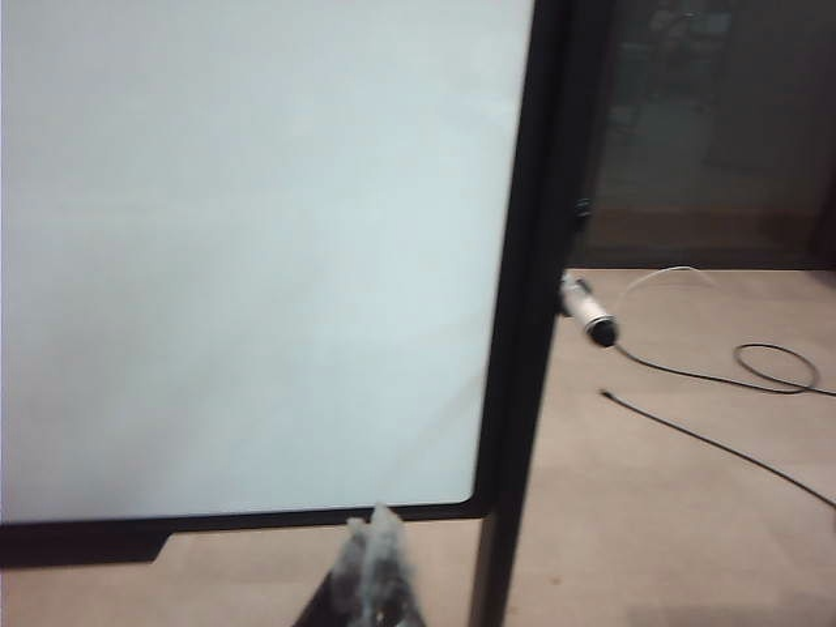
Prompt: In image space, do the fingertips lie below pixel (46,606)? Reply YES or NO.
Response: NO.

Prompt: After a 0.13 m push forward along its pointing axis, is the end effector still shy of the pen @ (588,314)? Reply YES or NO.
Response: YES.

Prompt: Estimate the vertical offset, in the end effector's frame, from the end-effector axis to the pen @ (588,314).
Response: Down by 0.087 m.

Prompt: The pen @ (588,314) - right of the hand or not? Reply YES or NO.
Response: YES.

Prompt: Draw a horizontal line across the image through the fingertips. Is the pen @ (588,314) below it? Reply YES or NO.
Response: NO.

